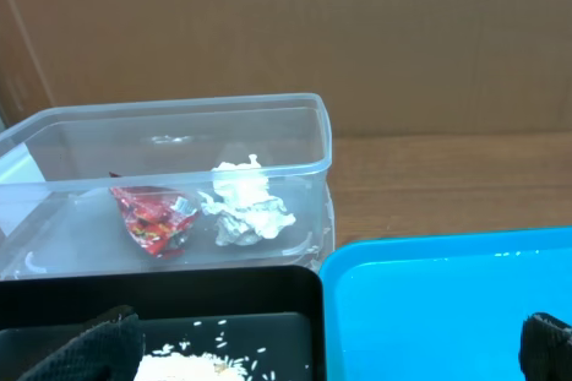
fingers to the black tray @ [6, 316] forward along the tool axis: 15.6 cm
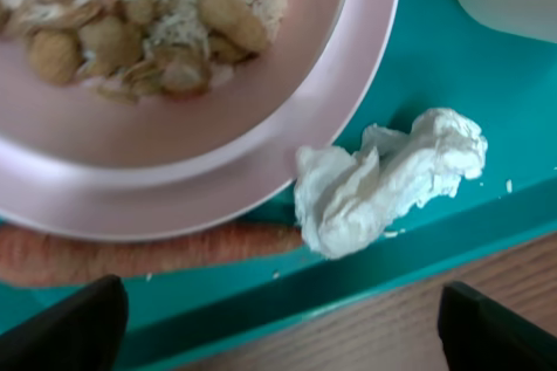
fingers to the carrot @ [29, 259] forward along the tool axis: 3.6 cm
